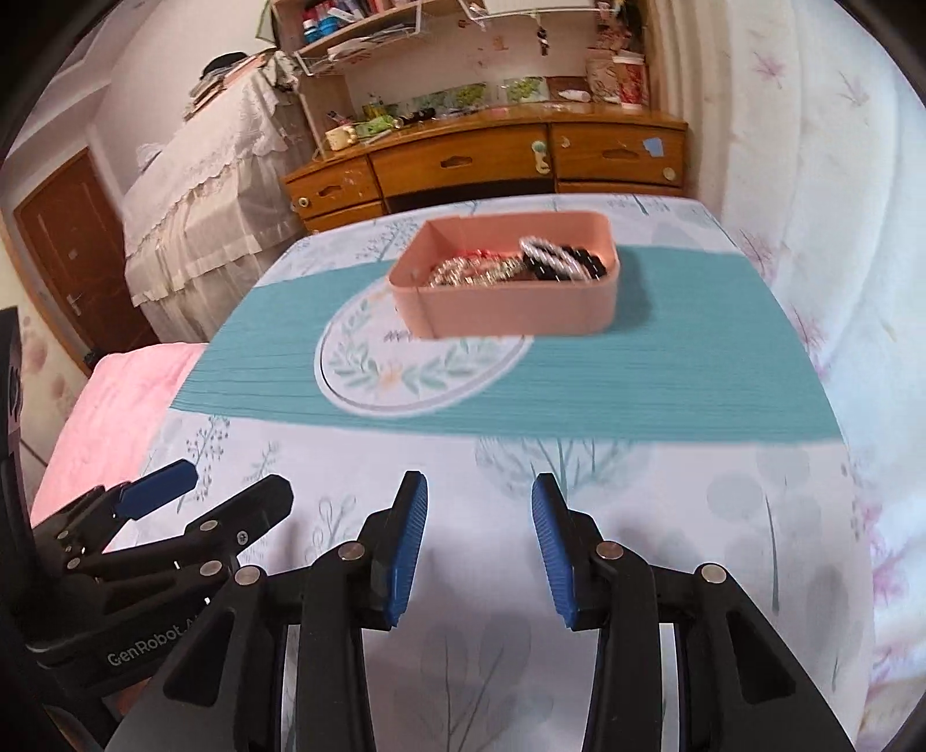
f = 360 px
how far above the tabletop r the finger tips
5.5 cm
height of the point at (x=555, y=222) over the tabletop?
3.3 cm
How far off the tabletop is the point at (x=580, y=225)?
2.9 cm
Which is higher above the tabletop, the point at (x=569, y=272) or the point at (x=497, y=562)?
the point at (x=569, y=272)
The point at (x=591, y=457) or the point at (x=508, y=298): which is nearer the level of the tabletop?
the point at (x=591, y=457)
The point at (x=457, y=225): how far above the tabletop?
3.6 cm
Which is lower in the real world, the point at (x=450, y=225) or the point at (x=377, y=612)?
the point at (x=450, y=225)
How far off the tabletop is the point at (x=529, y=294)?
3.6 cm
